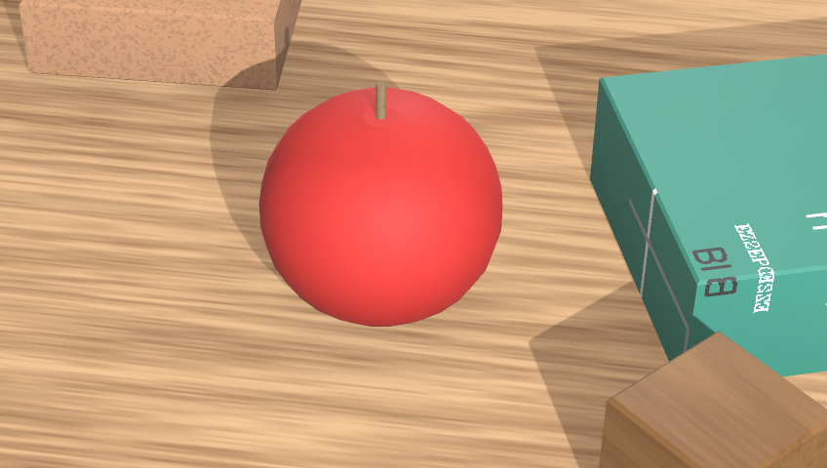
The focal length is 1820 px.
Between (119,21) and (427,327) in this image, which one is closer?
(427,327)

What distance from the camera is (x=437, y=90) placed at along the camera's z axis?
1.866 ft

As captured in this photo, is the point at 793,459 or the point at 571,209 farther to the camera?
the point at 571,209

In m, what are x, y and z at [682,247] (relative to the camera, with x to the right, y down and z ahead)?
(0.067, 0.003, 0.454)

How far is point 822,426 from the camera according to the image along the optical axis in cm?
40.8

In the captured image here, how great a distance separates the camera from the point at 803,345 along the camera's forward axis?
0.47m

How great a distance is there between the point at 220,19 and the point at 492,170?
0.12 metres

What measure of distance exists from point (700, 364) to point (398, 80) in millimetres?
184

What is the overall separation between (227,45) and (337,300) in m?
0.13

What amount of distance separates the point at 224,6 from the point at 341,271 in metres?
0.14

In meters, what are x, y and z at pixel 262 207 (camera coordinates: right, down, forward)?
(-0.039, -0.007, 0.468)

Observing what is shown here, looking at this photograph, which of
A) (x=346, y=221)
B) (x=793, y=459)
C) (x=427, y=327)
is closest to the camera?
(x=793, y=459)

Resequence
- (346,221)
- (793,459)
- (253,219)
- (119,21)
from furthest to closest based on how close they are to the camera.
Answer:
(119,21)
(253,219)
(346,221)
(793,459)

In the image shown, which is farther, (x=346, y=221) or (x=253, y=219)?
(x=253, y=219)

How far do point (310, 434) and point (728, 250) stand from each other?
0.11m

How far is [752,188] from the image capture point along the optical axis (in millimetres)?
472

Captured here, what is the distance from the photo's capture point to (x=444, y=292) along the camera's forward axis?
18.15 inches

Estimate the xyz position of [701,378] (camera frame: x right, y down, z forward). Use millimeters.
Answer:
(66, 33, 418)

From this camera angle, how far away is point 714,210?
465mm

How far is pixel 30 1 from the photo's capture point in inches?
21.89

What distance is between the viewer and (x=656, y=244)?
473 millimetres

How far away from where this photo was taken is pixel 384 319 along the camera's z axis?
1.523 feet

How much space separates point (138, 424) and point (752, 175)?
0.17 meters
